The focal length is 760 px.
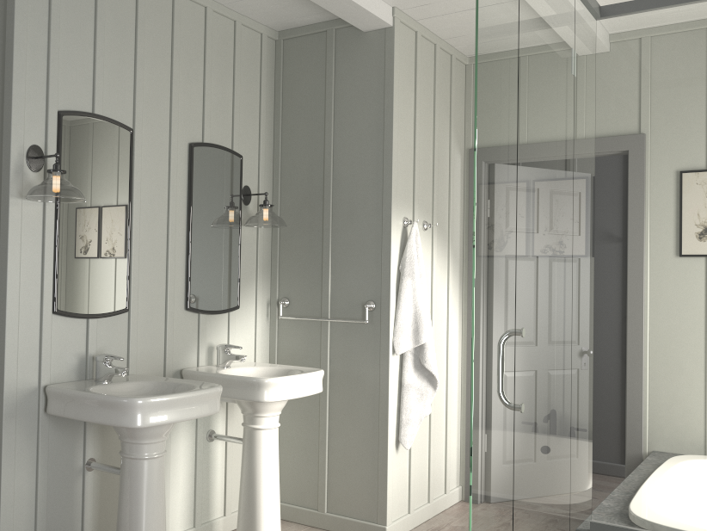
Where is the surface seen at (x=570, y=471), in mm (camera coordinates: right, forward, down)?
(463, 1695, 442)

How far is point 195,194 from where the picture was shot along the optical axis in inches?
148

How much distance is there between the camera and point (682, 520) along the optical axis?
5.21 ft

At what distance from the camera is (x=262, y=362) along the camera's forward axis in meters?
4.28

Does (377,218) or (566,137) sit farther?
(377,218)

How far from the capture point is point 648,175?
1640 mm

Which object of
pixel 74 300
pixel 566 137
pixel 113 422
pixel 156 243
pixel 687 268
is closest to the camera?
pixel 687 268

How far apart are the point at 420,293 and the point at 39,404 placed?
78.4 inches

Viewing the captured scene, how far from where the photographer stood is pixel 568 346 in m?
1.70

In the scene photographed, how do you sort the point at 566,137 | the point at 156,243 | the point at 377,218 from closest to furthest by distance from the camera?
the point at 566,137
the point at 156,243
the point at 377,218

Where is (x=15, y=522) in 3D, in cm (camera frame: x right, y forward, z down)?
(-132, 285, 100)

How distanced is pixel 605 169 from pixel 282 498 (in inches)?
124

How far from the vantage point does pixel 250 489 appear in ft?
11.9

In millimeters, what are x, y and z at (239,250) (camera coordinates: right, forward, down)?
(-613, 4055, -79)

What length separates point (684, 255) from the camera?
5.26ft

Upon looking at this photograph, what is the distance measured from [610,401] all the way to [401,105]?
8.90 feet

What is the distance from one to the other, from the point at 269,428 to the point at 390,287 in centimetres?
95

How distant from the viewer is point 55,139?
2996mm

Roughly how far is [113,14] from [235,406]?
2076 millimetres

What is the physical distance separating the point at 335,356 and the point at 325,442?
470 millimetres

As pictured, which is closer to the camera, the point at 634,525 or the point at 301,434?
the point at 634,525

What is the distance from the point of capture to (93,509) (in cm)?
319

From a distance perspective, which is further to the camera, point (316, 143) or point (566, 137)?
point (316, 143)
